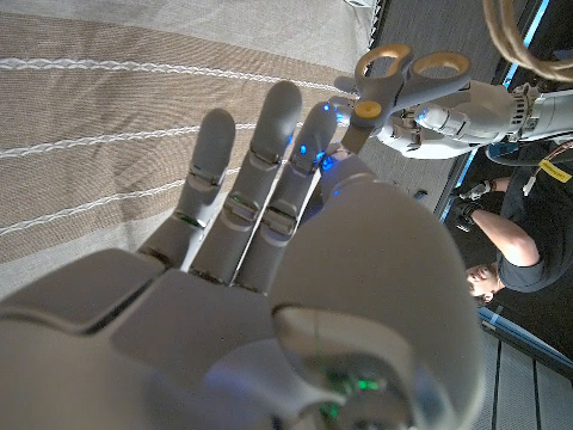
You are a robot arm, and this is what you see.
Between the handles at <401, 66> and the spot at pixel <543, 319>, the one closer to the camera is the handles at <401, 66>.
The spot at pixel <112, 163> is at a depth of 50cm.
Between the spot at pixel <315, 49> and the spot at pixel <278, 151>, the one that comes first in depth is the spot at pixel <278, 151>.
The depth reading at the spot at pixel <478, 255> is 181cm.
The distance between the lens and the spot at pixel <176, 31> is 50cm.
